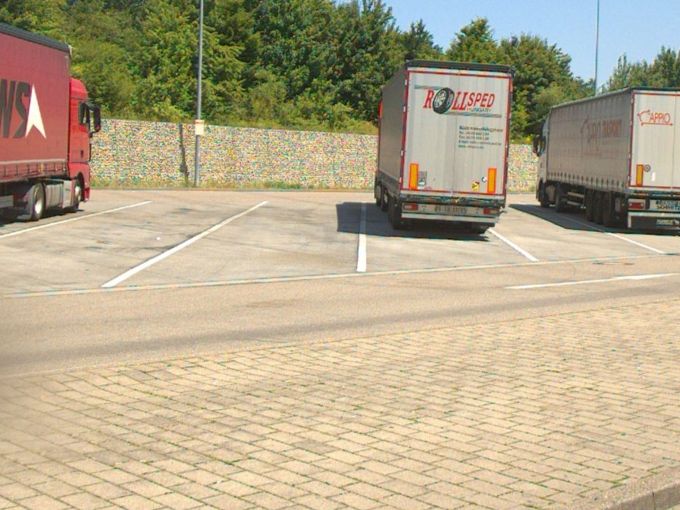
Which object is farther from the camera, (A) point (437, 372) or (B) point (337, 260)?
(B) point (337, 260)

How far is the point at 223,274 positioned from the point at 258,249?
4303 millimetres

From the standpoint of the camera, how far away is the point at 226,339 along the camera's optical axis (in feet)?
34.0

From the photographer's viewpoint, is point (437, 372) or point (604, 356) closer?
point (437, 372)

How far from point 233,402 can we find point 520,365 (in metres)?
2.54

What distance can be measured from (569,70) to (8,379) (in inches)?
2743

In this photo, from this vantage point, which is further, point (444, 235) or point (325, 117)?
point (325, 117)

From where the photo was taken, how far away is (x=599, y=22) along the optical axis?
67881 mm

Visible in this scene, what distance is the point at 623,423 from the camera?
6773 mm

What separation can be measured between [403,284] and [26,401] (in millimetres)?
10020

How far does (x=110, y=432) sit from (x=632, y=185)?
2744 centimetres

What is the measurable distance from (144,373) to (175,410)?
1.08m

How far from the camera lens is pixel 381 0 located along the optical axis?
6104 cm

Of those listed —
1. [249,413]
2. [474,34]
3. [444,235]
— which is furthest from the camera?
[474,34]

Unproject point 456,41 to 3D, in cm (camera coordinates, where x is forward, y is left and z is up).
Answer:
(6991, -731, 1273)

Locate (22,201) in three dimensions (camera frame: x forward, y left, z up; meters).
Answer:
(25.66, 7.12, 1.15)

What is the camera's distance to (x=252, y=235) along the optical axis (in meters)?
25.1

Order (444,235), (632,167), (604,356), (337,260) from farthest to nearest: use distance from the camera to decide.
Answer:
1. (632,167)
2. (444,235)
3. (337,260)
4. (604,356)

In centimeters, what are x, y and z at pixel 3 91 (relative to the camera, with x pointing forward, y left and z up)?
(2311, 685, 318)

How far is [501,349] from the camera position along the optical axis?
30.6 feet

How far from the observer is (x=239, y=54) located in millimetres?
53254

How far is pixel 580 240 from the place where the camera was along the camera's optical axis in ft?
92.1

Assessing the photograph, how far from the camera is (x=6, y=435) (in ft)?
19.9
